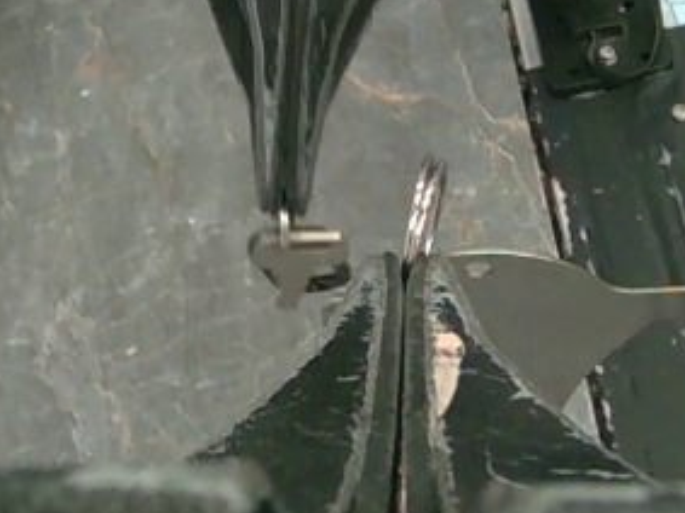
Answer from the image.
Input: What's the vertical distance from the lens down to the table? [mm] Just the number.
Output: 459
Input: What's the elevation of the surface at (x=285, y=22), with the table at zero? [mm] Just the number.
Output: 300
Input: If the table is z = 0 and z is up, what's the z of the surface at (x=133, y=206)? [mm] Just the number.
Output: 0
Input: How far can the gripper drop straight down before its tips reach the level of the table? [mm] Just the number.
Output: 330
